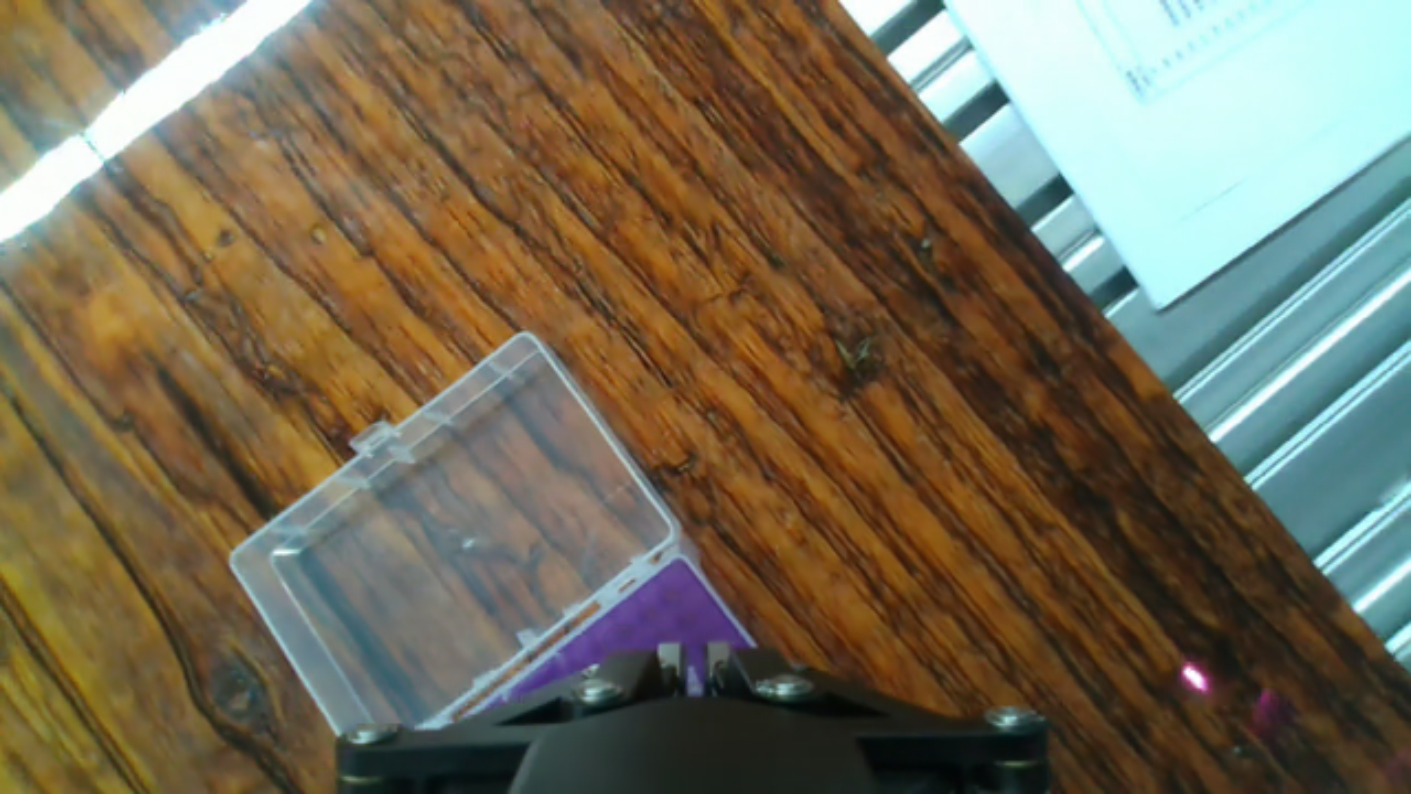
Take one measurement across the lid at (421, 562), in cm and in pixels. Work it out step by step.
Actual size ≈ 13.4 cm
Endpoints: (289, 658), (606, 430)
Size in pixels = √((606 − 289)² + (658 − 430)²) = 390 px
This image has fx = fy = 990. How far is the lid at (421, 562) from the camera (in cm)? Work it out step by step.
Depth = focal length × actual size / size in pixels = 990 × 13.4 / 390 = 34.0 cm
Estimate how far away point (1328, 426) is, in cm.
35.5
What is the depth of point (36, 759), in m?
0.35
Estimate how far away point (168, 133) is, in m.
0.35
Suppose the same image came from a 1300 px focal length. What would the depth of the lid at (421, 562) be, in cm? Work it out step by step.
Depth = focal length × actual size / size in pixels = 1300 × 13.4 / 390 = 44.7 cm
